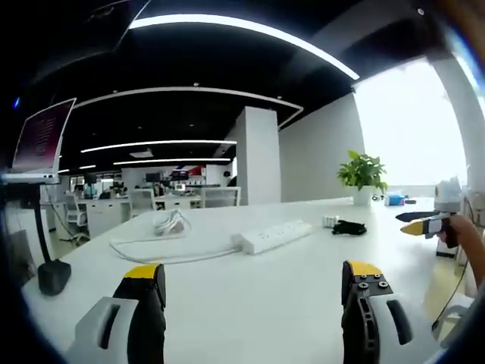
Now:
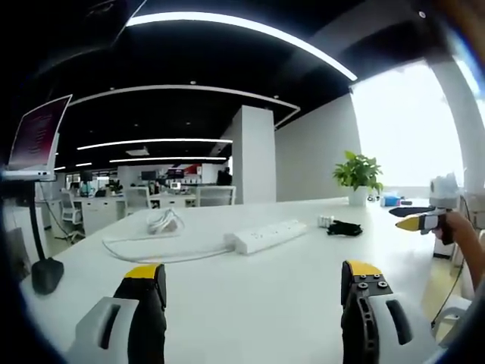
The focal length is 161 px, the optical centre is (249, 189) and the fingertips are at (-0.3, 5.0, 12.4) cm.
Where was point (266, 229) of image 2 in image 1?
[271, 230]
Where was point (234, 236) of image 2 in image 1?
[241, 236]
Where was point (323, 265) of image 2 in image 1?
[328, 265]
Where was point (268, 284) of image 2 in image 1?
[274, 283]
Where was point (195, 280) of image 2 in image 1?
[202, 279]
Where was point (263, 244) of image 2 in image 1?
[268, 244]
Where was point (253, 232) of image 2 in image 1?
[259, 232]
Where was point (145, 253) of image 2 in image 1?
[152, 254]
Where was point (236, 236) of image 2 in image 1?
[242, 236]
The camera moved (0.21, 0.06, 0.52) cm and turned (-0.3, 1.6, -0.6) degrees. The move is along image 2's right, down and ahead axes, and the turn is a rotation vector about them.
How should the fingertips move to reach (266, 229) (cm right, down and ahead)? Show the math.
Match in image 1: (271, 230)
Lens distortion: small
With the camera's turn undone = (271, 230) rotated by (0.3, -1.6, 0.6) degrees = (266, 229)
Disparity in x = 266 - 266 = 0 px, too small to triangulate
Depth by eye: about 35.5 cm
Right of the camera = (x - centre x) * depth / focal length = (266 - 249) * 35.5 / 161 = 3.7 cm
Down from the camera = (y - centre y) * depth / focal length = (229 - 189) * 35.5 / 161 = 8.8 cm
From the fingertips = (right, down, depth) - fingertips = (3.7, 8.8, 35.5) - (-0.3, 5.0, 12.4) = (4.0, 3.8, 23.1) cm
Between the fingers? no
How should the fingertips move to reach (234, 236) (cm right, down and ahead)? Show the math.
Match in image 1: (241, 236)
Lens distortion: small
With the camera's turn undone = (241, 236) rotated by (0.3, -1.6, 0.6) degrees = (236, 235)
Disparity in x = 236 - 234 = 2 px, too small to triangulate
Depth by eye: about 31.0 cm
Right of the camera: about -3.0 cm
Down from the camera: about 9.2 cm
From the fingertips = (right, down, depth) - fingertips = (-3.0, 9.2, 31.0) - (-0.3, 5.0, 12.4) = (-2.7, 4.2, 18.6) cm
Between the fingers? no
